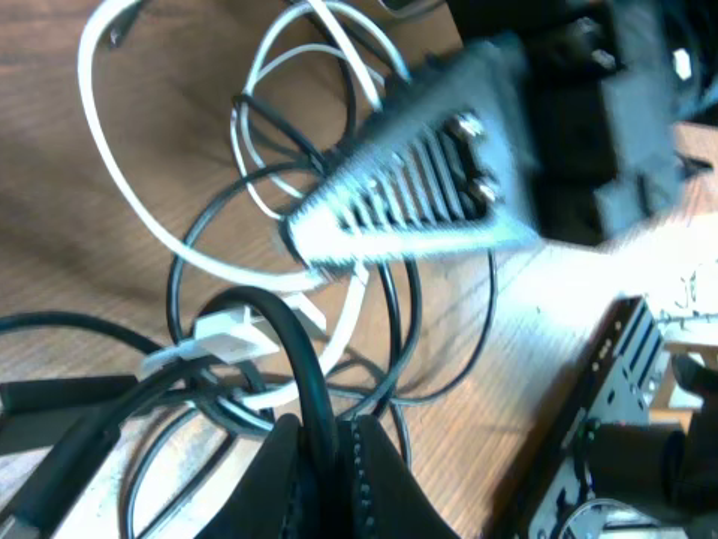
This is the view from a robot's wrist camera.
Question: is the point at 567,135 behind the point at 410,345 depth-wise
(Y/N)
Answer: N

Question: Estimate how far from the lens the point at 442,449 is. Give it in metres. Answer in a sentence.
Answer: The estimated depth of the point at 442,449 from the camera is 0.335 m.

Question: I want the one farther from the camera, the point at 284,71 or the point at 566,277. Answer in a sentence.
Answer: Comparing how far the point at 284,71 and the point at 566,277 are from the camera, the farther is the point at 566,277.

